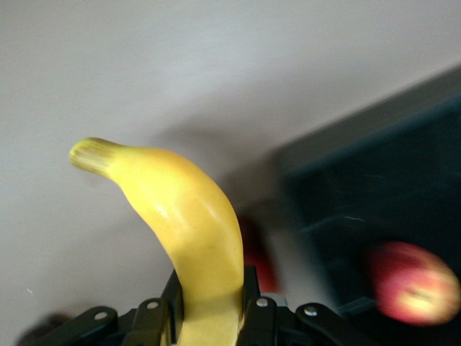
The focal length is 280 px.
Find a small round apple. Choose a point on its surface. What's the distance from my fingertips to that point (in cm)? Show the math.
Where the fingertips would meet: pixel (215, 281), depth ≈ 16.4 cm
Small round apple: pixel (416, 288), depth ≈ 25.1 cm
Forward = object depth - fingertip depth = 25.1 - 16.4 = 8.7 cm
Right of the fingertips ≈ 17.7 cm
Down from the fingertips ≈ 4.0 cm
Total distance = √(forward² + right² + down²) = √(8.7² + 17.7² + 4.0²) = 20.1 cm
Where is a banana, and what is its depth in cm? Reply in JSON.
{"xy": [186, 209], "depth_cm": 11.7}
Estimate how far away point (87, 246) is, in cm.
29.5
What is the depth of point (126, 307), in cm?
31.9
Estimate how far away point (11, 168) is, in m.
0.268
